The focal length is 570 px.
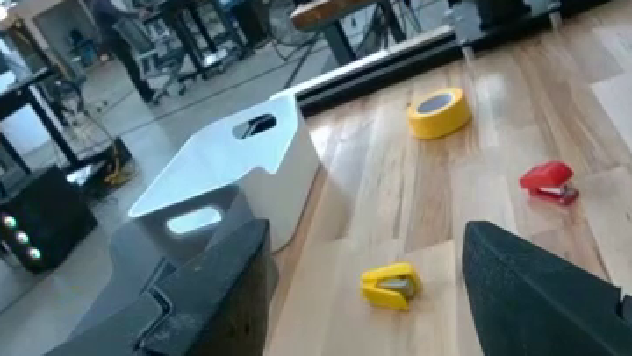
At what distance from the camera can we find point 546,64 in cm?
59.4

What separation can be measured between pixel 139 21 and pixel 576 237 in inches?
205.19

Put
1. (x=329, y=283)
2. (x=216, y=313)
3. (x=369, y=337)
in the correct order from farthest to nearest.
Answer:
(x=329, y=283)
(x=369, y=337)
(x=216, y=313)

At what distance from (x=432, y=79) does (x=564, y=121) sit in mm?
251

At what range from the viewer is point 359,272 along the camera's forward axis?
437 millimetres

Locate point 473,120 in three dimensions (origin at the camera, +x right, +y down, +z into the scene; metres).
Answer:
(0.156, -0.058, 0.561)

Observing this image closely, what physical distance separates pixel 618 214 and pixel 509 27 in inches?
15.28

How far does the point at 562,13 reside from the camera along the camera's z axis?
26.78 inches

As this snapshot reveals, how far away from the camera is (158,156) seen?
4.00 m

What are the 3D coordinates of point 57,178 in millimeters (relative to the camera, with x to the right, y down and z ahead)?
(-1606, -2, 3548)

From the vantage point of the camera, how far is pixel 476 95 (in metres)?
0.61

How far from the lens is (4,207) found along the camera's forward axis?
10.839ft

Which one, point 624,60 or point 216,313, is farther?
point 624,60

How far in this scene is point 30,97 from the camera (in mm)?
3839

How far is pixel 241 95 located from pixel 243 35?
3.637 feet

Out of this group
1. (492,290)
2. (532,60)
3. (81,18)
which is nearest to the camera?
(492,290)

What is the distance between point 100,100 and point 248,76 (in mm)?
1336

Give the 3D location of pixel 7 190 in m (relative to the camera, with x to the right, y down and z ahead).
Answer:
(-1.855, 0.072, 3.444)

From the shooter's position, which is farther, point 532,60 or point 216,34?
point 216,34

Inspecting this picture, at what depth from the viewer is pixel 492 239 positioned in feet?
0.31

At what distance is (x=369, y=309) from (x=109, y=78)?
16.929 ft

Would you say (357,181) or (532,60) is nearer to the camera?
(357,181)

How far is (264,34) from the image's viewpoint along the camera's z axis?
518.9 centimetres
